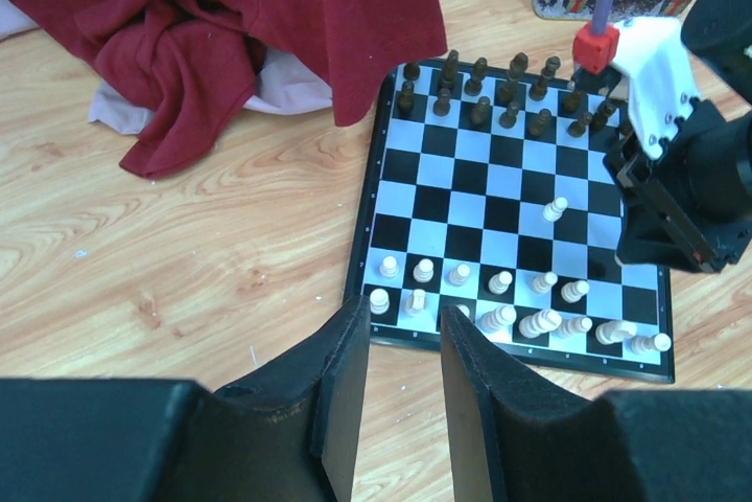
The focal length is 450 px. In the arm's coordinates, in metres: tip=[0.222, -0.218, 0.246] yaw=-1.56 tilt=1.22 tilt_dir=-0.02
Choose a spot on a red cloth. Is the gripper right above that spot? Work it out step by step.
Red cloth: pixel (171, 51)
Spot straight below the gripper: (383, 375)
Offset right in the image: about -0.172 m
Offset up in the image: about 0.225 m
Image right, in the arm's axes = (cos(yaw), sin(yaw)) = (cos(-1.56), sin(-1.56)) = (0.011, -1.000)
Image up, in the arm's axes = (-sin(yaw), cos(yaw)) = (1.000, 0.011)
Move = offset right * image right + offset up * image up = -0.172 * (0.011, -1.000) + 0.225 * (1.000, 0.011) = (0.223, 0.174) m
Target = tip + move = (0.222, -0.218) + (0.223, 0.174) = (0.445, -0.044) m
Length of the move = sqrt(0.223^2 + 0.174^2) = 0.283 m
Lined up (within 0.02 m)? 0.283 >= 0.02, so no
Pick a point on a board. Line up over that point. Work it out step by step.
Board: pixel (464, 180)
Spot straight below the gripper: (383, 375)
Offset right in the image: about 0.066 m
Offset up in the image: about 0.170 m
Image right, in the arm's axes = (cos(yaw), sin(yaw)) = (cos(-1.56), sin(-1.56)) = (0.011, -1.000)
Image up, in the arm's axes = (-sin(yaw), cos(yaw)) = (1.000, 0.011)
Move = offset right * image right + offset up * image up = 0.066 * (0.011, -1.000) + 0.170 * (1.000, 0.011) = (0.171, -0.064) m
Target = tip + move = (0.222, -0.218) + (0.171, -0.064) = (0.393, -0.282) m
Length of the move = sqrt(0.171^2 + (-0.064)^2) = 0.183 m
Lined up before moving (within 0.02 m)? 0.183 >= 0.02, so no
